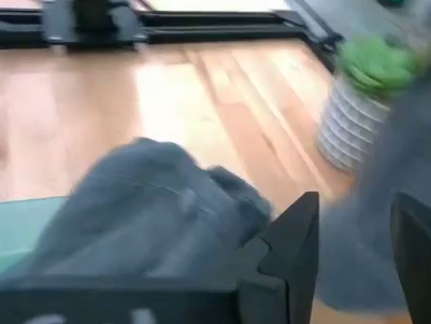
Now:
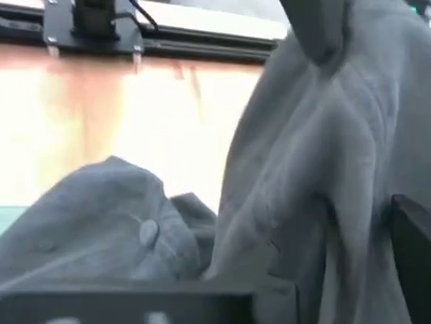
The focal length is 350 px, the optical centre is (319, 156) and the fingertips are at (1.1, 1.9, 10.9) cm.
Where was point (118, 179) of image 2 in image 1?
[151, 155]
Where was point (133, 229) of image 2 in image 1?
[172, 201]
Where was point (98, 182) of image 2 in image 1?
[132, 161]
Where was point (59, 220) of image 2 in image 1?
[99, 198]
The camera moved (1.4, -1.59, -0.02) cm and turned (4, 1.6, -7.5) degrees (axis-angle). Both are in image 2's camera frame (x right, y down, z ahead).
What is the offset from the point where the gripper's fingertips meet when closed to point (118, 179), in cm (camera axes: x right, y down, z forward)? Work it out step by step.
In image 1: (151, 155)
Lens distortion: small
With the camera's turn undone = (151, 155) rotated by (-4, -1.6, 7.5) degrees = (139, 157)
Shift in y = 157 - 179 = -22 px
Pixels from centre = 157 - 156 = 1 px
Depth = (focal length * move down - pixels from centre * move ahead) / shift = (350 * (-1.59) - 1 * (-0.02)) / (-22) = (-556.5 - (-0.02)) / (-22) = -556.48 / (-22) = 25.3 cm
Right of the camera ~ -14.7 cm
Down from the camera ~ 1.7 cm
Offset = (right, down, depth) - fingertips = (-14.7, 1.7, 25.3) - (1.1, 1.9, 10.9) = (-15.8, -0.2, 14.4) cm
Would the fingertips close on that exact spot? no
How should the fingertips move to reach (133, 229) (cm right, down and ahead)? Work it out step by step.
In image 1: (172, 201)
Lens distortion: small
With the camera's turn undone = (172, 201) rotated by (-4, -1.6, 7.5) degrees = (153, 206)
Shift in y = 206 - 229 = -23 px
Pixels from centre = 206 - 156 = 50 px
Depth = (focal length * move down - pixels from centre * move ahead) / shift = (350 * (-1.59) - 50 * (-0.02)) / (-23) = (-556.5 - (-1)) / (-23) = -555.5 / (-23) = 24.2 cm
Right of the camera = (x - centre x) * depth / focal length = (133 - 319) * 24.2 / 350 = -12.9 cm
Down from the camera = (y - centre y) * depth / focal length = (229 - 156) * 24.2 / 350 = 5.0 cm
Offset = (right, down, depth) - fingertips = (-12.9, 5.0, 24.2) - (1.1, 1.9, 10.9) = (-14.0, 3.1, 13.3) cm
Would the fingertips close on that exact spot? no
